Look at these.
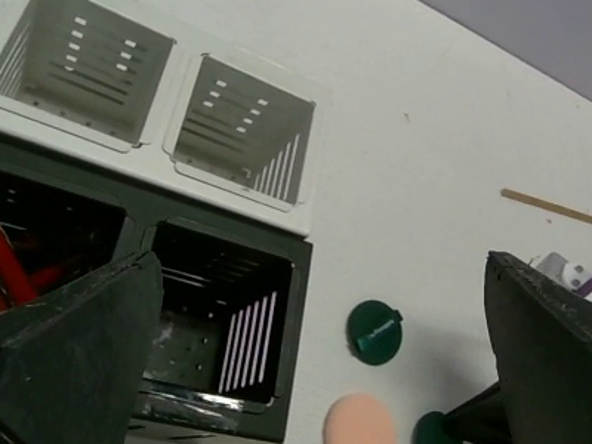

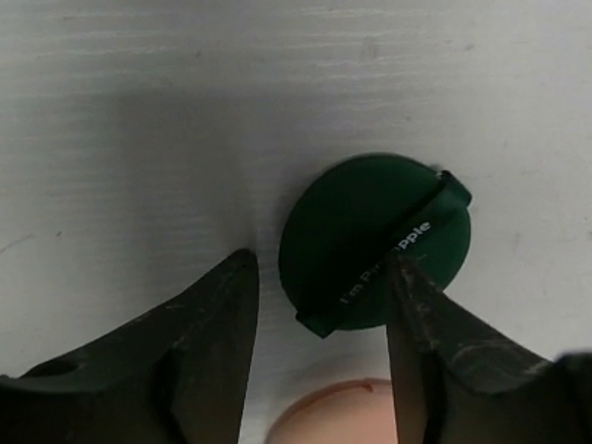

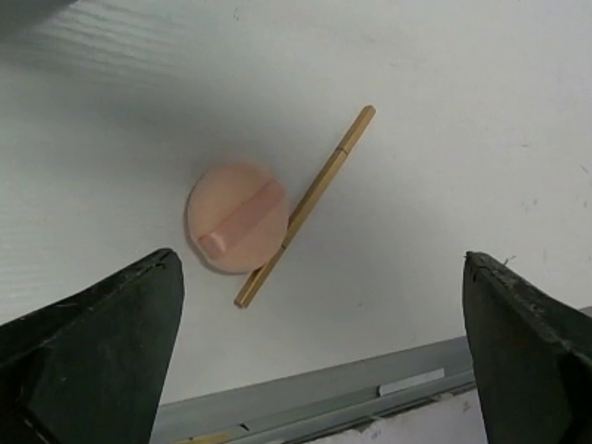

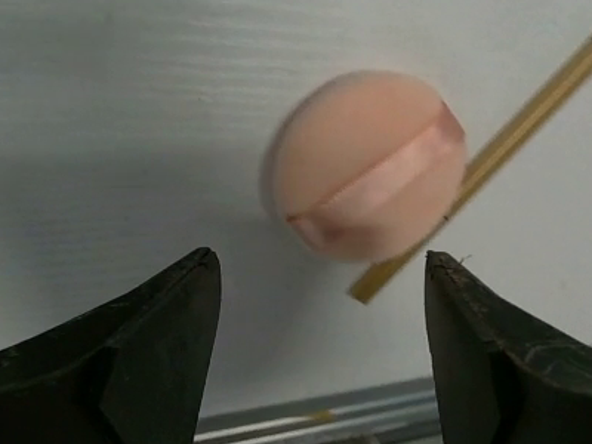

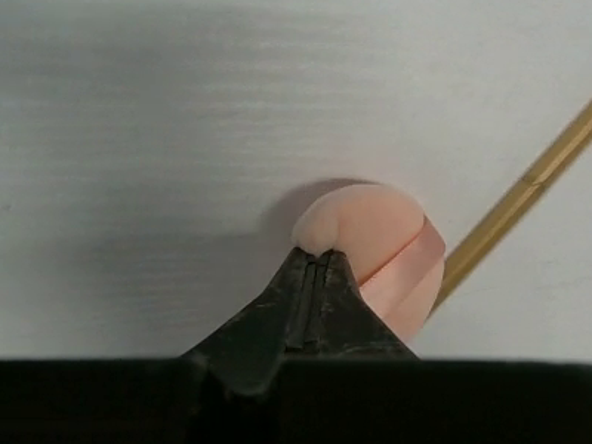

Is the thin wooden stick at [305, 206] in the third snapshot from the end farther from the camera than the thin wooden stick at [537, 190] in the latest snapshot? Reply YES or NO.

YES

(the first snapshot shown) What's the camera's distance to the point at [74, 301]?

Approx. 11.0 centimeters

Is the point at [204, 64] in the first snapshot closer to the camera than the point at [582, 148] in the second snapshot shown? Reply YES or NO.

NO

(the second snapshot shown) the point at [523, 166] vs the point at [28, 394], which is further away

The point at [523, 166]

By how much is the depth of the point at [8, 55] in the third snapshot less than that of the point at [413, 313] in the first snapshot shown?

26.1 centimeters

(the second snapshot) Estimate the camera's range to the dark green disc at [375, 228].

Approx. 14.3 centimeters

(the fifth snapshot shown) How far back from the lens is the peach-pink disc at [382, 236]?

Approx. 15.8 centimeters

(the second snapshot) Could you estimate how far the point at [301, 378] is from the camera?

Approx. 17.6 centimeters

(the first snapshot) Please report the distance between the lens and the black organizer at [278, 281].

Approx. 33.2 centimeters

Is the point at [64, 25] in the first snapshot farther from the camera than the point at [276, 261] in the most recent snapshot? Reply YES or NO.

YES

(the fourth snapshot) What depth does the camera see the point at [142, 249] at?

Approx. 16.8 centimeters

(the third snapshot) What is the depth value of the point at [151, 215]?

Approx. 28.7 centimeters

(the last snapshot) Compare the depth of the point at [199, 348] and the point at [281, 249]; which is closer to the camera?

The point at [199, 348]

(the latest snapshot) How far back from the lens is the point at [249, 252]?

Approx. 16.5 centimeters

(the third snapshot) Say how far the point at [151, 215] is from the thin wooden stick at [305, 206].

Approx. 9.3 centimeters

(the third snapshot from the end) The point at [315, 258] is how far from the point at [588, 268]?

Approx. 36.9 centimeters

